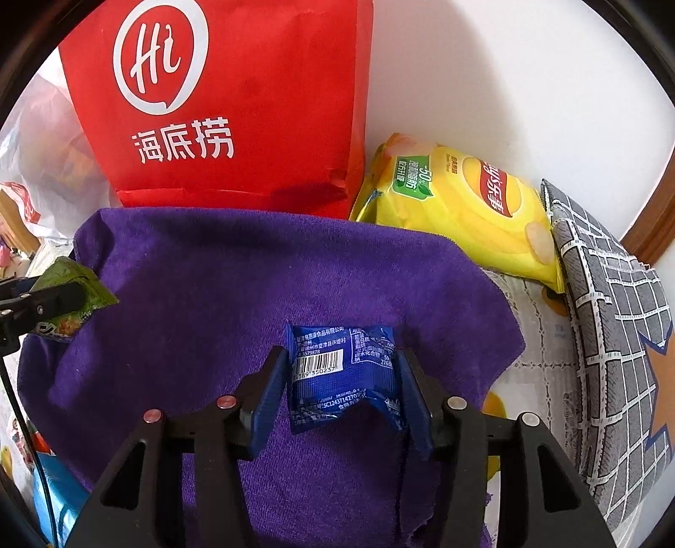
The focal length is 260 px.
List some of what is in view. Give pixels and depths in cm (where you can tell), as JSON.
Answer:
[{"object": "blue packet", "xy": [342, 375], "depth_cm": 10.0}, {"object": "yellow chip bag", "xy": [464, 202], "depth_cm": 16.2}, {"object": "grey checked cushion", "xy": [612, 316]}]

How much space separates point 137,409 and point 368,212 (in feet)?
0.661

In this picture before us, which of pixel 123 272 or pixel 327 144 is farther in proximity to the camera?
pixel 123 272

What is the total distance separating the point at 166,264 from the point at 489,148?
1.034 ft

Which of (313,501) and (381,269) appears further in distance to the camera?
(381,269)

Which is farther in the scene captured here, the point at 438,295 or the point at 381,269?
the point at 381,269

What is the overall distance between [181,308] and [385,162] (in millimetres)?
179

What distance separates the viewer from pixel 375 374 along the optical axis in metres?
0.100

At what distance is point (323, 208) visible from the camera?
153 mm

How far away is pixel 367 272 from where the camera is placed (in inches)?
6.44

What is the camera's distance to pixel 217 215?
15.8 cm

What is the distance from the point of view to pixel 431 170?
0.167 m

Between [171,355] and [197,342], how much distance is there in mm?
22

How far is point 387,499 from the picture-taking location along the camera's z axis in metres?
0.094

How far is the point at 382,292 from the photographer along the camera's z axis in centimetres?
15.9

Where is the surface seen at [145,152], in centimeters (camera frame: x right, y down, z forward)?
(-14.1, -9.6, 12.7)

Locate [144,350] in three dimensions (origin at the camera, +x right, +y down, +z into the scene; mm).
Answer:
(-136, 43, 136)

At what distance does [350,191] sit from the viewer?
0.499 ft
